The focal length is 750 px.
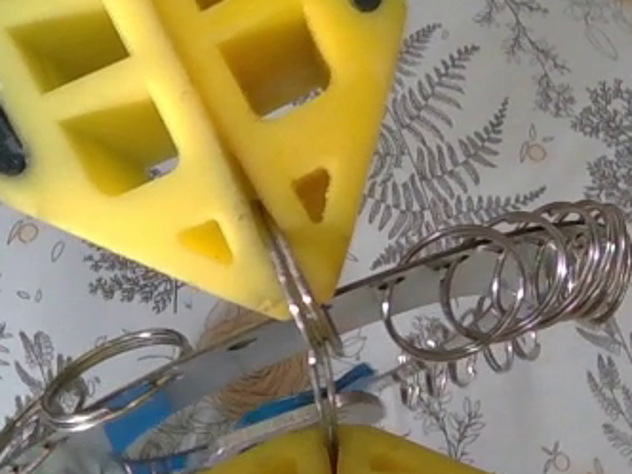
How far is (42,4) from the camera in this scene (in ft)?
0.25

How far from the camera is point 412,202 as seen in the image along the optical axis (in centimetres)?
29.2

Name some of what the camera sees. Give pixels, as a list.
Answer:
- keyring (313, 326)

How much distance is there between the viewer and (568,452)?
258 millimetres

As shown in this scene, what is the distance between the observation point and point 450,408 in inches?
10.34

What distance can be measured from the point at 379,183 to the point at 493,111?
0.06 m

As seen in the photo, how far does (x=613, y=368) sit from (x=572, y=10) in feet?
0.54

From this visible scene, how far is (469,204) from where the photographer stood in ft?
0.96

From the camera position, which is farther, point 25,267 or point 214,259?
point 25,267

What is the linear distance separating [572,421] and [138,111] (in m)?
0.22

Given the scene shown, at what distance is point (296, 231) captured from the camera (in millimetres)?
86

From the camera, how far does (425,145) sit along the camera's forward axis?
0.30 meters

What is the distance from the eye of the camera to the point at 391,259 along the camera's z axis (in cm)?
28.3

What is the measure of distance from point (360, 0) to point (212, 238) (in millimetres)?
32

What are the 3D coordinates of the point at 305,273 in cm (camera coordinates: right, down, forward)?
(-0.1, 0.4, 8.8)

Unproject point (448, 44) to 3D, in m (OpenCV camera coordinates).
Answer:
(0.058, -0.085, 0.322)

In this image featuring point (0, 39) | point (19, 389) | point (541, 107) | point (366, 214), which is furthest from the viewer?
point (541, 107)

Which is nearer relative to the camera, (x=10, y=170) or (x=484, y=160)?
(x=10, y=170)
